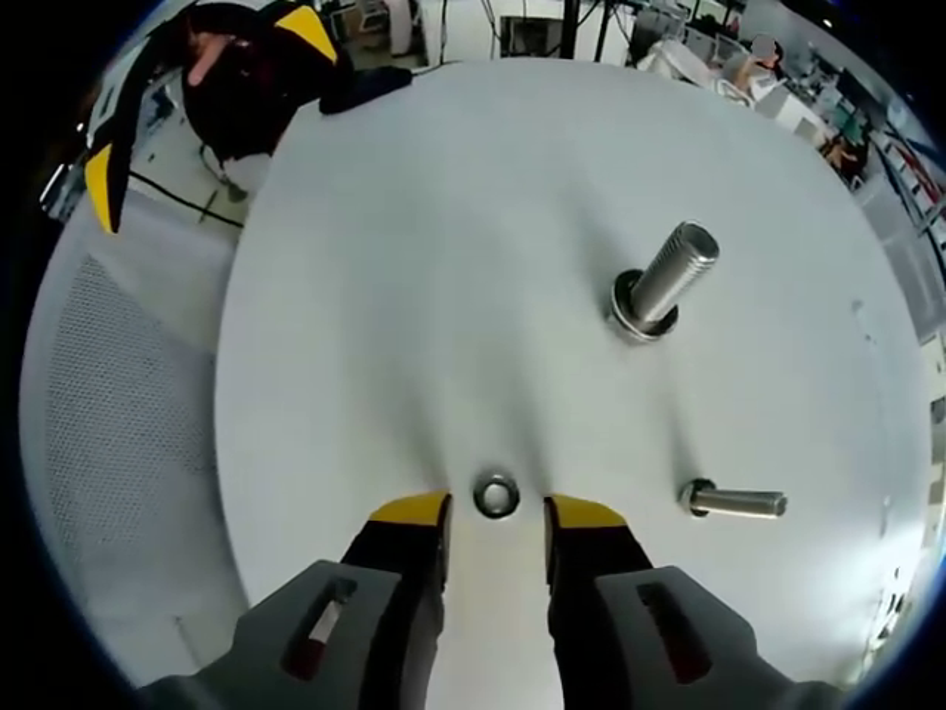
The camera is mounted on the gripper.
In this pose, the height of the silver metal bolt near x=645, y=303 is 67 millimeters.
